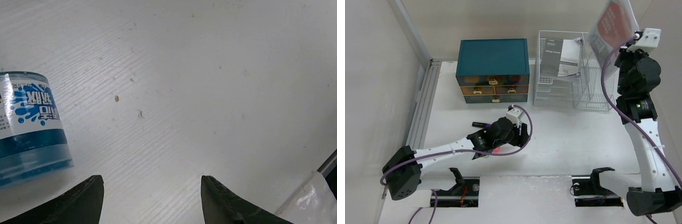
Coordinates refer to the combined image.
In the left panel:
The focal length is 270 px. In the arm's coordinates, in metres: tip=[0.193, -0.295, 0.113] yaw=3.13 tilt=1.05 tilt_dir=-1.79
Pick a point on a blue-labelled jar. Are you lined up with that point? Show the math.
Blue-labelled jar: at (11, 128)
Where the gripper would land if lowered vertically: (116, 183)
Gap right in the picture ~ -0.077 m
Gap up in the picture ~ 0.033 m
Picture right, in the arm's axes = (cos(yaw), sin(yaw)) = (cos(3.13), sin(3.13)) = (-1.000, 0.012)
Picture up, in the arm's axes = (-sin(yaw), cos(yaw)) = (-0.012, -1.000)
Move = gap right * picture right + gap up * picture up = -0.077 * (-1.000, 0.012) + 0.033 * (-0.012, -1.000) = (0.077, -0.034) m
Goal = tip + move = (0.193, -0.295) + (0.077, -0.034) = (0.270, -0.329) m
Distance to move = sqrt(0.077**2 + (-0.034)**2) = 0.084 m
Lined up (within 0.02 m)? 0.084 >= 0.02, so no
